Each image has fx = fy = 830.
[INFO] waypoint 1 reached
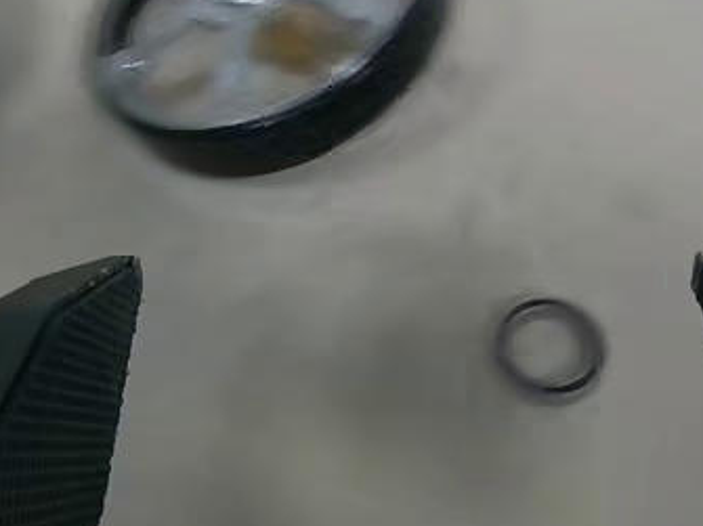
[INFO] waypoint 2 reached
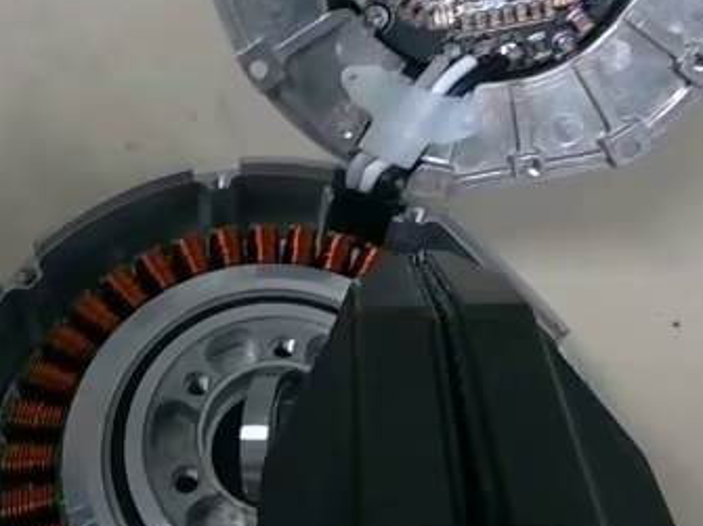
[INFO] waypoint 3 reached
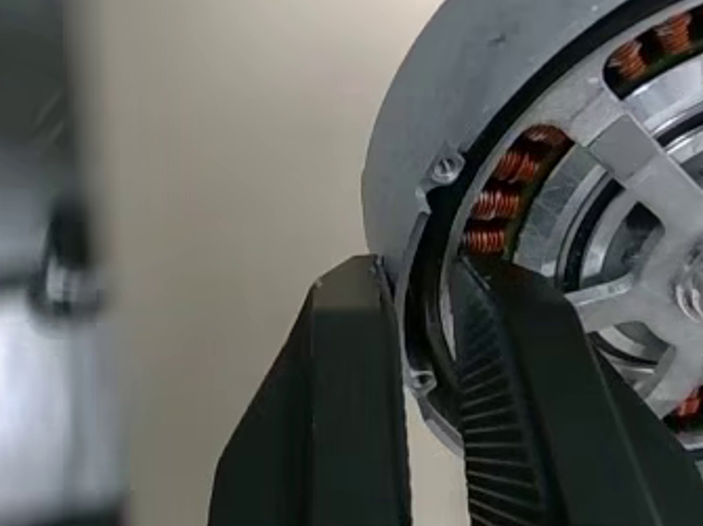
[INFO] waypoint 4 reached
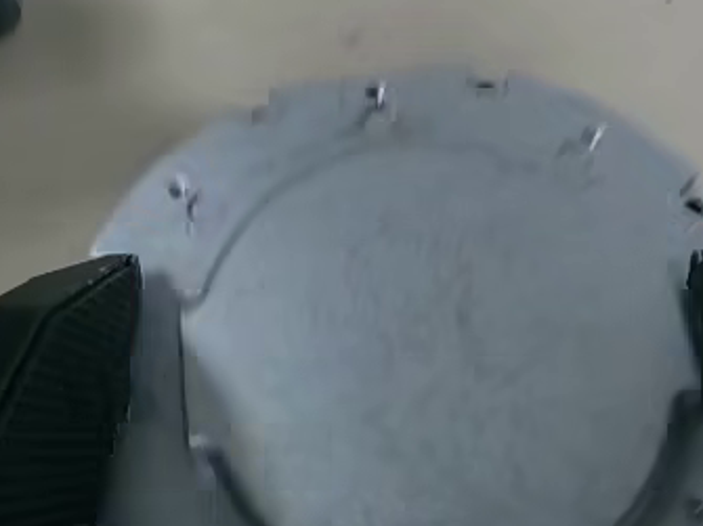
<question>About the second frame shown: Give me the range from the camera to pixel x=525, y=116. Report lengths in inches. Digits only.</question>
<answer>5.2</answer>
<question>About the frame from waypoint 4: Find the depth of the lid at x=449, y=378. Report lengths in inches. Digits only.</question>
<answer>3.6</answer>
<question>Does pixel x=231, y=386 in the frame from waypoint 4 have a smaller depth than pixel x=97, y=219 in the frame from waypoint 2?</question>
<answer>Yes.</answer>
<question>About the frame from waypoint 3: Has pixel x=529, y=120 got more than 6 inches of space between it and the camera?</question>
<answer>No.</answer>
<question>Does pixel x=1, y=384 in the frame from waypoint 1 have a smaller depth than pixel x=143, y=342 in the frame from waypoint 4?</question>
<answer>Yes.</answer>
